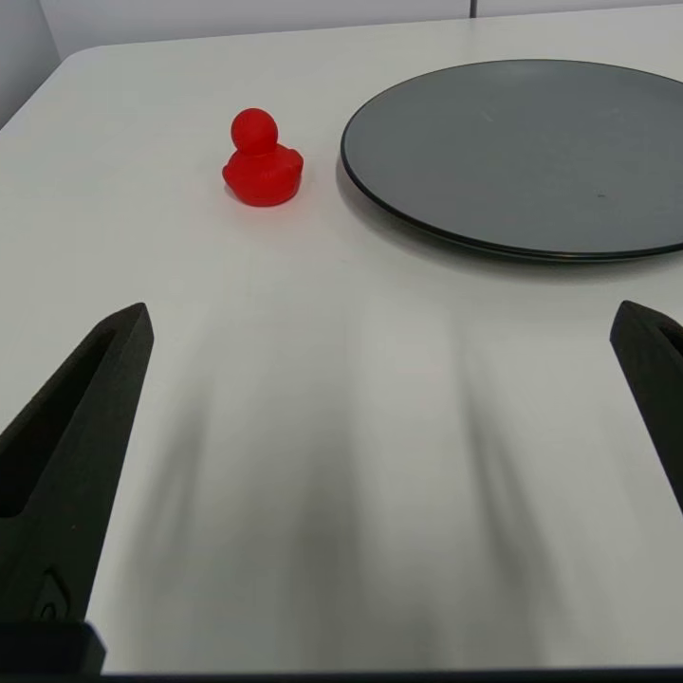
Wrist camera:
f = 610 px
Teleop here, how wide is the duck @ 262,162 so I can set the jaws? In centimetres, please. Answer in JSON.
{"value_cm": 3.9}

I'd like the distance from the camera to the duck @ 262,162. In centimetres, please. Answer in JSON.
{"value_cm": 33.4}

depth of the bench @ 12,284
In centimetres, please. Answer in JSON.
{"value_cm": 30.8}

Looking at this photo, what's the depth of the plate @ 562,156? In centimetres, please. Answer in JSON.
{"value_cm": 34.8}

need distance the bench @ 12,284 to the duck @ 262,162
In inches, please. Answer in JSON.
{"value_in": 5.6}

